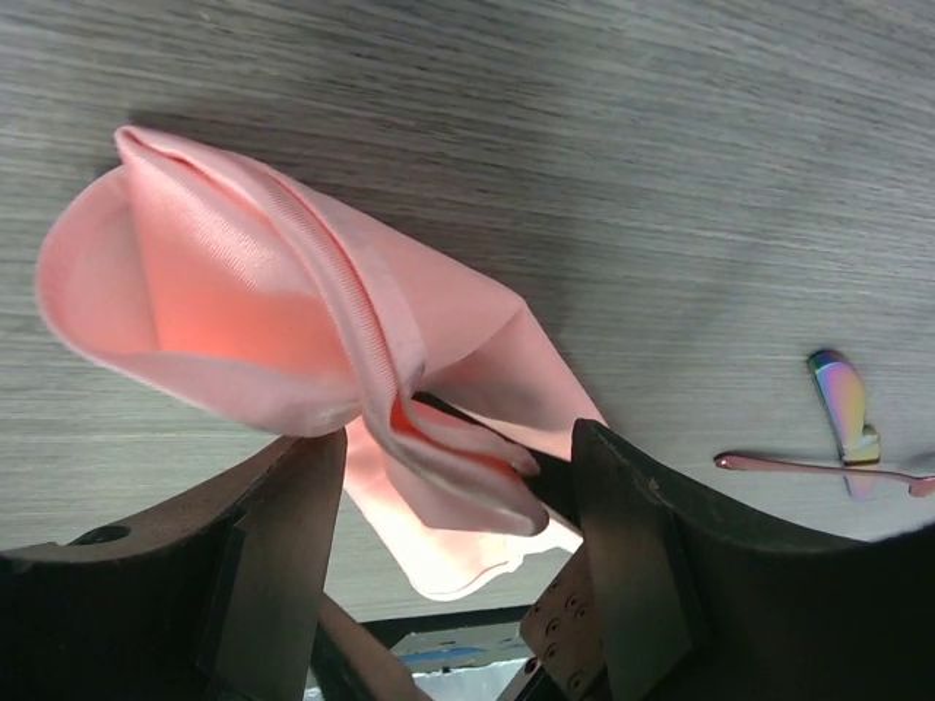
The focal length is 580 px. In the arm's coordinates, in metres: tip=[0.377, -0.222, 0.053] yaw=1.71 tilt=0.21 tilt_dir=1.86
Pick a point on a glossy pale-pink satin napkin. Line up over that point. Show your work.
Glossy pale-pink satin napkin: at (199, 273)
Where the gripper would land: (455, 423)
Gap right in the picture ~ -0.052 m
Gap up in the picture ~ 0.042 m
Picture right, in the arm's axes = (cos(yaw), sin(yaw)) = (cos(1.71), sin(1.71)) = (-0.139, 0.990)
Picture up, in the arm's axes = (-sin(yaw), cos(yaw)) = (-0.990, -0.139)
Move = gap right * picture right + gap up * picture up = -0.052 * (-0.139, 0.990) + 0.042 * (-0.990, -0.139) = (-0.034, -0.057) m
New position = tip + move = (0.377, -0.222) + (-0.034, -0.057) = (0.343, -0.279) m
Length of the move = sqrt((-0.034)**2 + (-0.057)**2) = 0.066 m
Lined up before the move (within 0.02 m)? 0.066 >= 0.02, so no
